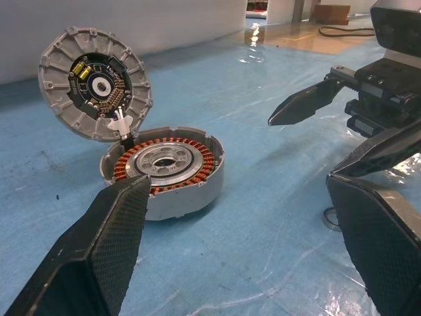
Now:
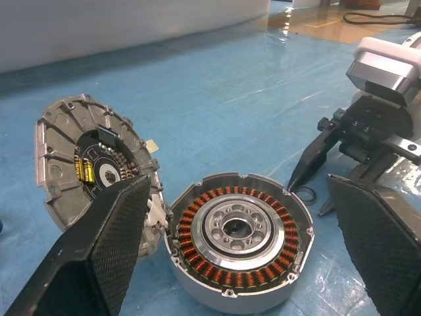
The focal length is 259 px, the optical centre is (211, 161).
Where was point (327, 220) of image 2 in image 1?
hidden
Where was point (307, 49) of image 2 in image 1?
[293, 60]
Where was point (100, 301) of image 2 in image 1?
on the gripper
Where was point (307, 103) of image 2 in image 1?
hidden
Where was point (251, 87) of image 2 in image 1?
[246, 100]
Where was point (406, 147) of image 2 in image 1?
out of view
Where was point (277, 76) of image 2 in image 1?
[270, 87]
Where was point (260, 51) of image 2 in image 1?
[246, 63]
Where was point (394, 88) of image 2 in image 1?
out of view
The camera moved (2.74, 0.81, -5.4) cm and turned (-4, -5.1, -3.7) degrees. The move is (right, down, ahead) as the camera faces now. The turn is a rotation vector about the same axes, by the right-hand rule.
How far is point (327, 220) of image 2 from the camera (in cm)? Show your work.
Match in image 1: hidden, so can't triangulate
Depth by eye: about 21.2 cm
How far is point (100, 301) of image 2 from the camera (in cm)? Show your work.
Match in image 1: it moves with the camera, so can't triangulate
Depth by eye: about 6.3 cm
